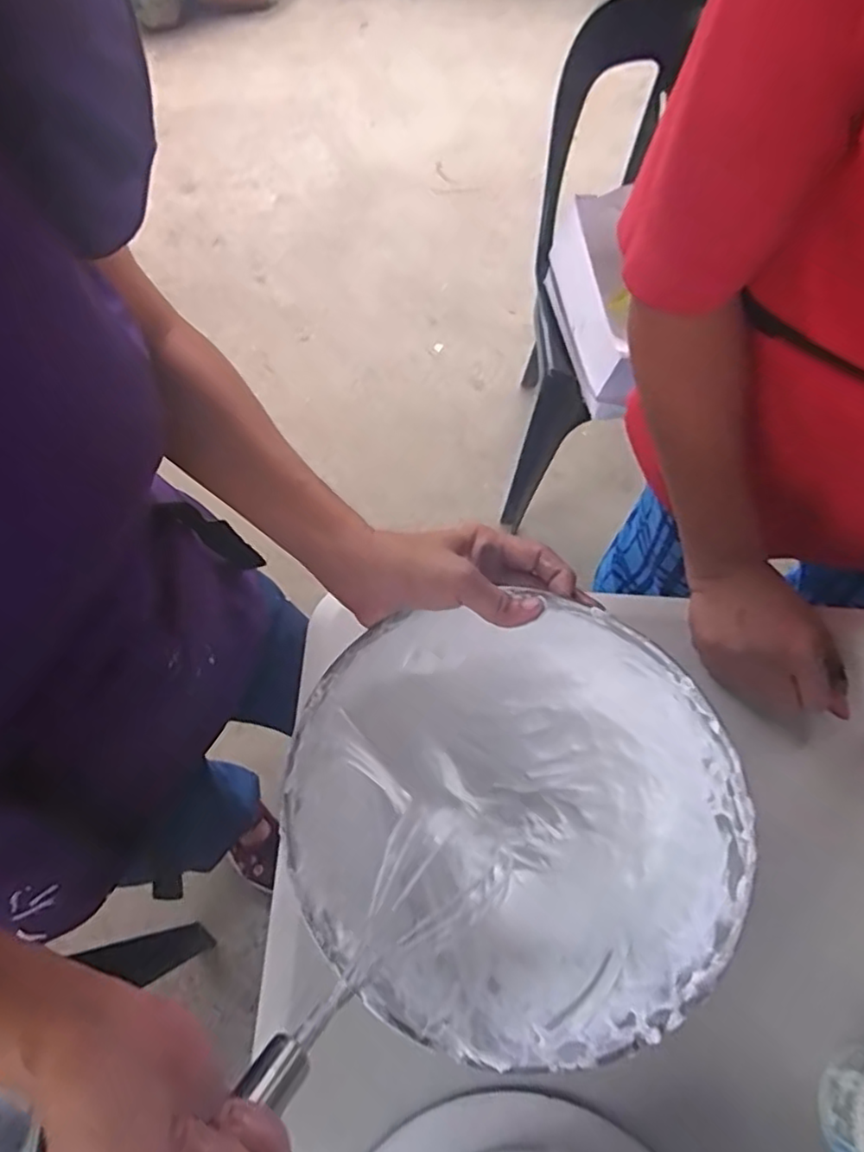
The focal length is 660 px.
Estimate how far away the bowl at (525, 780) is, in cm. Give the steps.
Edges: (282, 833), (756, 833)
Physical size ≈ 28.7 cm
Size in the image = 756 − 282 = 474 px
Depth = focal length × physical size ÷ size in the image = 660 × 28.7 ÷ 474 = 40.0 cm
